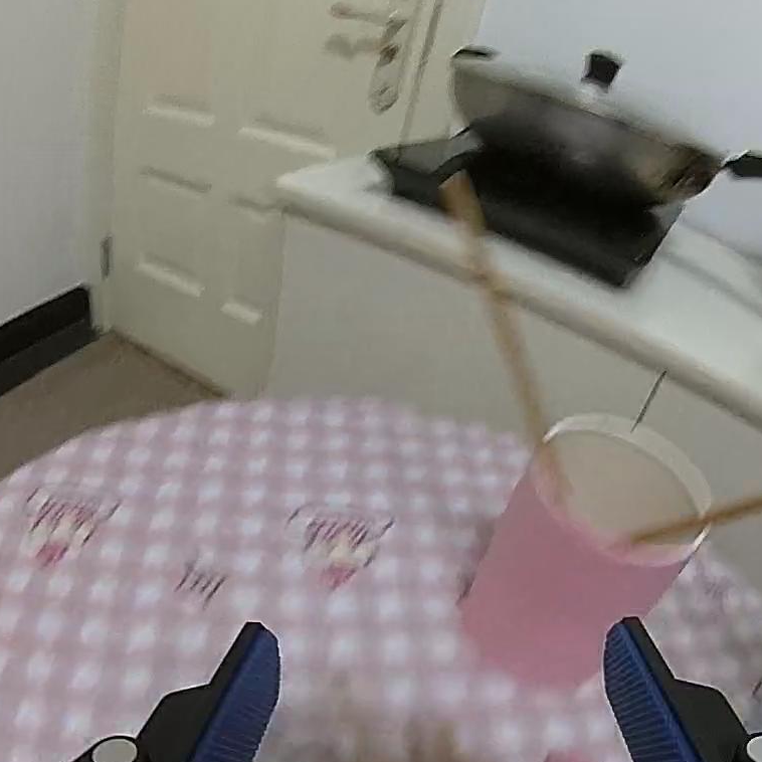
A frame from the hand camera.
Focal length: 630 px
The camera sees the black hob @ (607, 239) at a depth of 50.5 centimeters.
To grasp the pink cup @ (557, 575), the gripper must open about 7.2 centimeters.
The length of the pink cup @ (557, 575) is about 12.8 centimeters.
